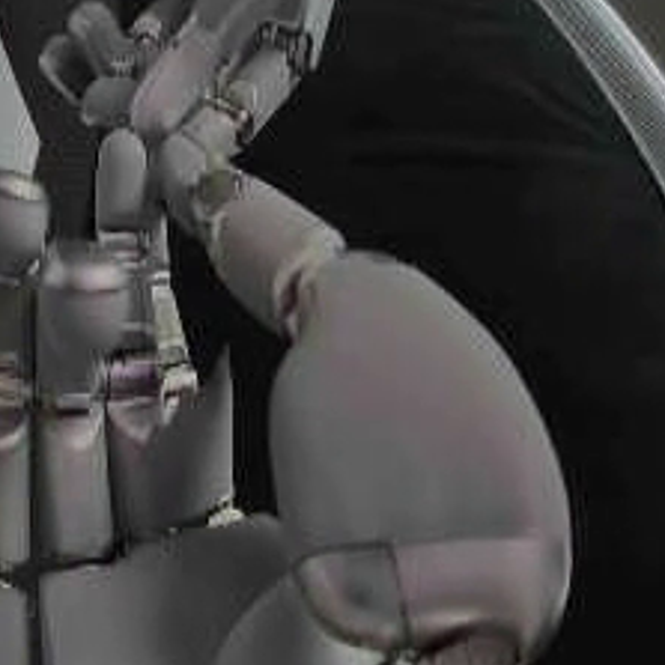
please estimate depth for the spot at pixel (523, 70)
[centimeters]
Estimated at 119.3cm.

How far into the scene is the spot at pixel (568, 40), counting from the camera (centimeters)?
It's about 132.5cm away.

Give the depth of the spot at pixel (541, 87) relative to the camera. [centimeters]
Roughly 116.8cm from the viewpoint.

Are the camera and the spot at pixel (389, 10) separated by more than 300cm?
No.

